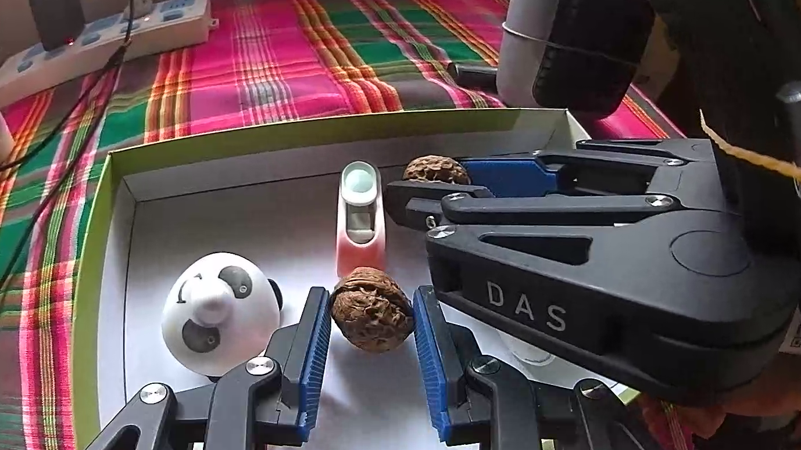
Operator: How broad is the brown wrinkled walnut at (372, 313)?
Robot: 2.3 centimetres
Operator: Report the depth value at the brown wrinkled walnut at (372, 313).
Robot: 10.6 centimetres
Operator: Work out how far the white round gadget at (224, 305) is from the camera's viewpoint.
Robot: 10.7 centimetres
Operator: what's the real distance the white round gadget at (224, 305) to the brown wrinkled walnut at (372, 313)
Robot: 4.8 centimetres
